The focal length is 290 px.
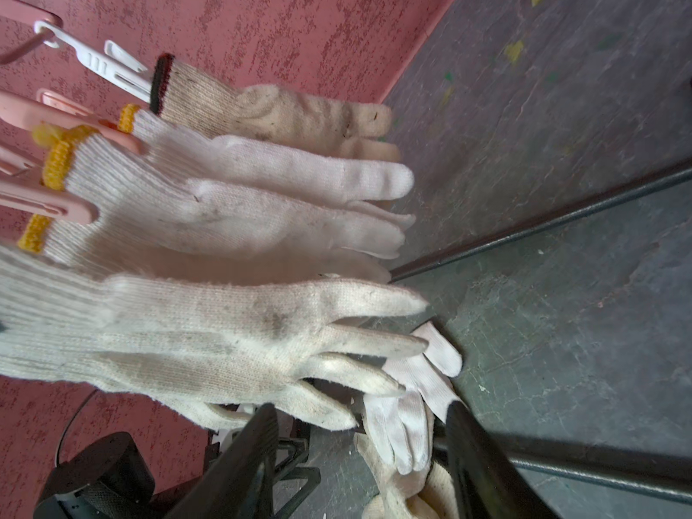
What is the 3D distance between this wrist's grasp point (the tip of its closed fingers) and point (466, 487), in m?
0.038

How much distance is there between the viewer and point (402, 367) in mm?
350

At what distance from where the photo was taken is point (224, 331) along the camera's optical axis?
0.139 meters

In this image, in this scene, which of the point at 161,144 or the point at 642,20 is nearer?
the point at 161,144

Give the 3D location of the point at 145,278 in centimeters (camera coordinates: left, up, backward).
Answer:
(8.5, -0.8, -12.9)

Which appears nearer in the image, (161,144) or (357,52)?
(161,144)

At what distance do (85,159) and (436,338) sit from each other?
12.71 inches

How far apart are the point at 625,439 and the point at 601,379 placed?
0.037 metres

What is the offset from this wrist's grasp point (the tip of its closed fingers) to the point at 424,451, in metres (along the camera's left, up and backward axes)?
(-0.076, -0.133, -0.200)

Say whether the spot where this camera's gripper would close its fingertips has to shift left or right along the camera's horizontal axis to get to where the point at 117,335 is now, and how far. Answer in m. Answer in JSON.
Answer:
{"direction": "left", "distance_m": 0.103}

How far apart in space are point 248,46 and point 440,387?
0.583 meters

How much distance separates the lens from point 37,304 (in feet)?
0.385

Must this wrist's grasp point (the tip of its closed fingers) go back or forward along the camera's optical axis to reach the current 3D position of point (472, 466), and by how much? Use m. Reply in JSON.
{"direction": "back", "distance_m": 0.029}

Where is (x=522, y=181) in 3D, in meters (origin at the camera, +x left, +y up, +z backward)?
(-0.194, 0.079, -0.308)

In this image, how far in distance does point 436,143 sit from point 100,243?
417mm

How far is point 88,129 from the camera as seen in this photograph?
0.136 meters

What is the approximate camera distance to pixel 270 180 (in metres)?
0.170

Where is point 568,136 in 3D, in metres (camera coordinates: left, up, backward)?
(-0.224, 0.115, -0.280)

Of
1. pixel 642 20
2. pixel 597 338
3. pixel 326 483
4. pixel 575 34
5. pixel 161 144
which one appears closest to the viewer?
pixel 161 144

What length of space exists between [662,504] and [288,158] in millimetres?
314

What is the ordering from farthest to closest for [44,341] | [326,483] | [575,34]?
[326,483] > [575,34] > [44,341]

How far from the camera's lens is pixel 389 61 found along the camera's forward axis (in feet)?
1.837

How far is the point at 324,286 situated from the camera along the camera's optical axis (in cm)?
15.0

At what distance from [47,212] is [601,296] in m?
0.351

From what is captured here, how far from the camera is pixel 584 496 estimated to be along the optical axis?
0.212 meters

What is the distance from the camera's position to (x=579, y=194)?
0.259 metres
